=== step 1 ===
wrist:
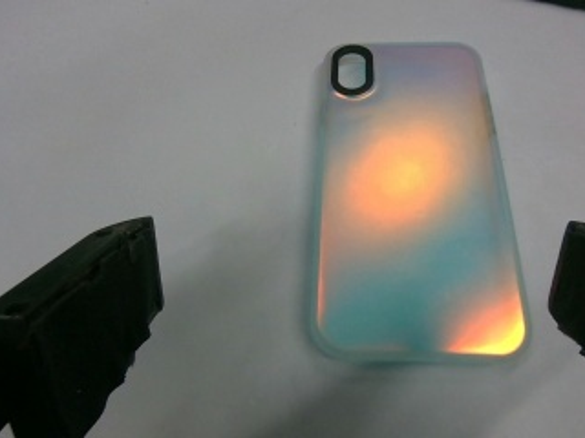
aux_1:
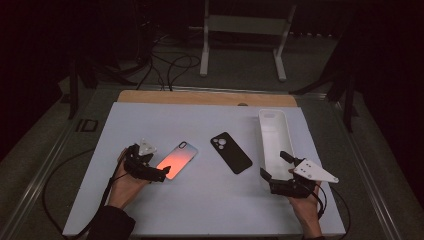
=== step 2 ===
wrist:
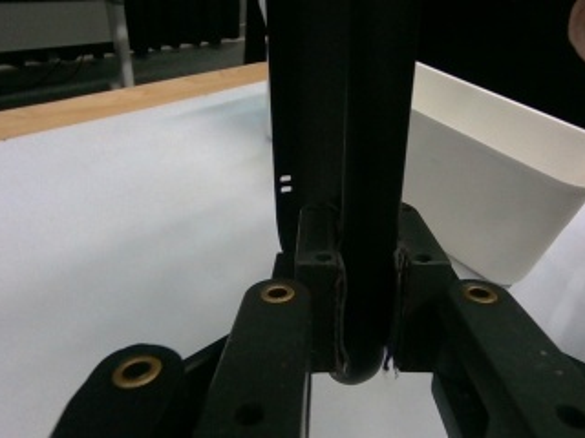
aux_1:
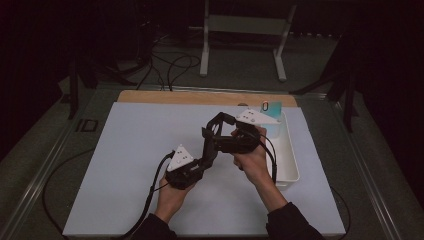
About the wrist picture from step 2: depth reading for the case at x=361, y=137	7.1 centimetres.
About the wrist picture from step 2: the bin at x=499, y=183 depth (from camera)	23.5 centimetres.
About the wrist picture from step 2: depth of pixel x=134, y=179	32.0 centimetres.
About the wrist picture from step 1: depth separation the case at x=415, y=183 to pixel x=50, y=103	4.0 centimetres.
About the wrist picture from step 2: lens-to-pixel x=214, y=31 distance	241.9 centimetres.
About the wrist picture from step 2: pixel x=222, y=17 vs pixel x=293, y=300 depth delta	232.2 centimetres.
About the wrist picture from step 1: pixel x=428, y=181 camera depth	16.5 centimetres.
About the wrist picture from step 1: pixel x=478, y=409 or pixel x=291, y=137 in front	Pixel x=478, y=409.
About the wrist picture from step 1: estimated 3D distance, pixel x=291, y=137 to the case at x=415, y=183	5.9 centimetres.
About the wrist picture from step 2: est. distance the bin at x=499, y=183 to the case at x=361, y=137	20.1 centimetres.
